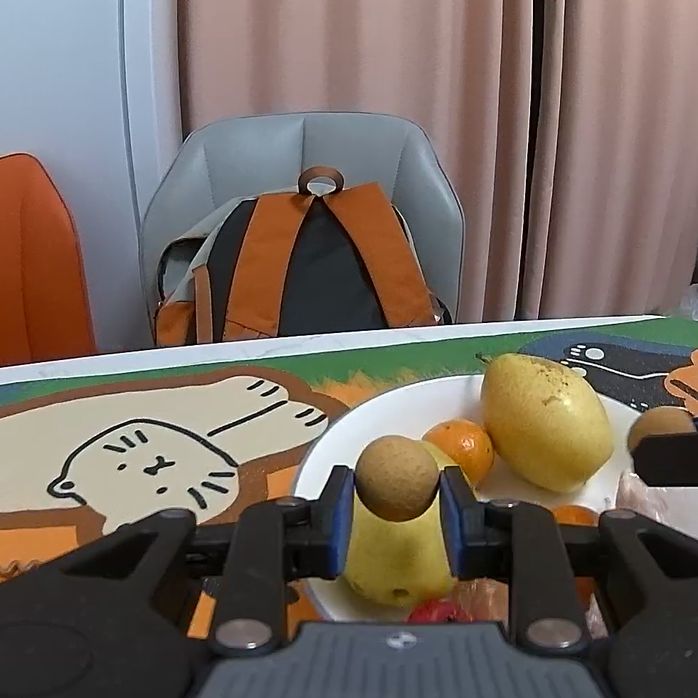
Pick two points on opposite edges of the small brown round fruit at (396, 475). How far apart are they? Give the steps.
Real size: about 2.5 cm
Edge pixels: (387, 521), (404, 436)
Size in the image = sqrt((404 - 387)^2 + (521 - 436)^2) = 87 px
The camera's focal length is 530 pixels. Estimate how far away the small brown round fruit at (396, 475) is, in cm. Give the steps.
Distance from the camera = focal length * real size / size in the image = 530 * 2.5 / 87 = 15.2 cm
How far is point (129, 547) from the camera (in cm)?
8.4
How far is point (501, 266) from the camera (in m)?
1.628
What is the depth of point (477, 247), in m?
1.585
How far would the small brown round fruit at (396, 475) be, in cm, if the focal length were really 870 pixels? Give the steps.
Distance from the camera = focal length * real size / size in the image = 870 * 2.5 / 87 = 25.0 cm
